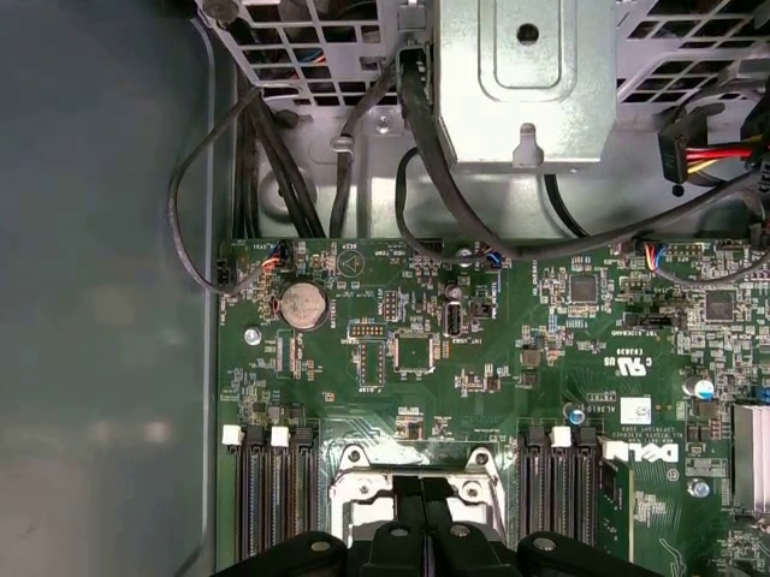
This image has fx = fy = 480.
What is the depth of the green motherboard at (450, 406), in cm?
21.1
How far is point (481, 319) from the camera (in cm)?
20.9
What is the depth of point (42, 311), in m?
0.116
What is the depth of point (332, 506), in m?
0.209
